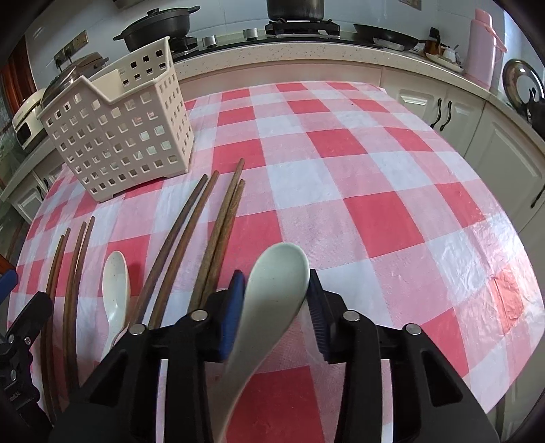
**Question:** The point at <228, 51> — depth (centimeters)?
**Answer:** 30.0 cm

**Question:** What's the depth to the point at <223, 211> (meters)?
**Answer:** 0.168 m

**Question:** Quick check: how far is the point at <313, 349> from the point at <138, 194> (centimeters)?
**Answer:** 22.8 cm

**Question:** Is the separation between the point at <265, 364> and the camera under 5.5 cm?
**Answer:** no

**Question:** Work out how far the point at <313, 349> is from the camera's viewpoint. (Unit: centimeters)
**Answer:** 10.6 cm

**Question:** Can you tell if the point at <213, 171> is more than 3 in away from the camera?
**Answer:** yes

